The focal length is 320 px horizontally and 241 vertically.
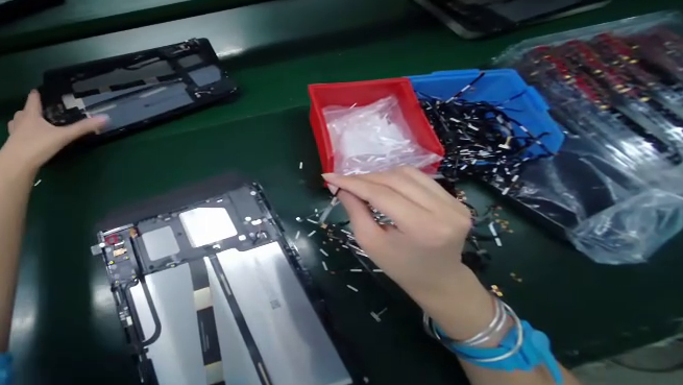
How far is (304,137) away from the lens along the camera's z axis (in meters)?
0.387

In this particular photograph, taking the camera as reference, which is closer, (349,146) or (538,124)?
(349,146)

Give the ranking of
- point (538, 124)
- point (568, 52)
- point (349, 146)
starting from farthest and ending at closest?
point (568, 52) > point (538, 124) > point (349, 146)

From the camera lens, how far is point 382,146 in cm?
35.8

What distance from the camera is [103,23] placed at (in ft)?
1.366

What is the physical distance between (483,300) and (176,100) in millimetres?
383

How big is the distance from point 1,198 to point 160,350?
0.682ft

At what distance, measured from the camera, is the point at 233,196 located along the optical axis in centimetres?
27.9

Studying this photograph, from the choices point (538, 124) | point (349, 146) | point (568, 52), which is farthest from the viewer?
point (568, 52)

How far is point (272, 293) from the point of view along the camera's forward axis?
26.7 cm

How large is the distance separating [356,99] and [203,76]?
202 millimetres

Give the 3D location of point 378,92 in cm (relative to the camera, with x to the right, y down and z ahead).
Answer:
(4.2, -15.3, 38.7)

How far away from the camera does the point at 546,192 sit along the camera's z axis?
384 millimetres

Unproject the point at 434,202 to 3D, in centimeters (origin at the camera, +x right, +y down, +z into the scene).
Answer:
(5.2, 0.6, 22.3)

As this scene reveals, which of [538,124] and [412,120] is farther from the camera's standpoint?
[538,124]

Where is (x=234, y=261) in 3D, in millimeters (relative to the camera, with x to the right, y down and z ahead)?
(-87, 76, 266)

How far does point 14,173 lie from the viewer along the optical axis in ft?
0.716

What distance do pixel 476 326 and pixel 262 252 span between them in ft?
0.505

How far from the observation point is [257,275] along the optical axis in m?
0.267

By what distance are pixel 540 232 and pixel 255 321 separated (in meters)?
0.304

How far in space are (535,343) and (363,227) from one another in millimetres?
143

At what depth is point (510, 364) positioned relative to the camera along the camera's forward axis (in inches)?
10.68
